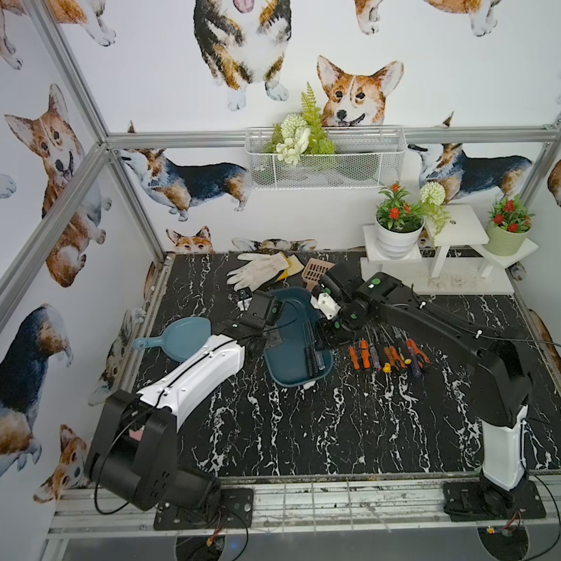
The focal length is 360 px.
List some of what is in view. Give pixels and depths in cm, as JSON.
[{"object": "small orange handle screwdriver", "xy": [395, 353], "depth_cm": 96.7}, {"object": "yellow sponge", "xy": [295, 264], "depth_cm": 119.3}, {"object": "blue dustpan scoop", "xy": [176, 339], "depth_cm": 102.9}, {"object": "green pot red flowers", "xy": [507, 229], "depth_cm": 93.9}, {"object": "white pot red flowers", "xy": [399, 222], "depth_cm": 88.9}]
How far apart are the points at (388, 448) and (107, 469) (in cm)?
60.1
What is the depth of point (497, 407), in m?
0.502
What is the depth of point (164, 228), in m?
1.200
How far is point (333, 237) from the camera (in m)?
1.240
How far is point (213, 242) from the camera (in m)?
1.249
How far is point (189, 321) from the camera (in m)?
1.043
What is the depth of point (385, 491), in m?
0.779
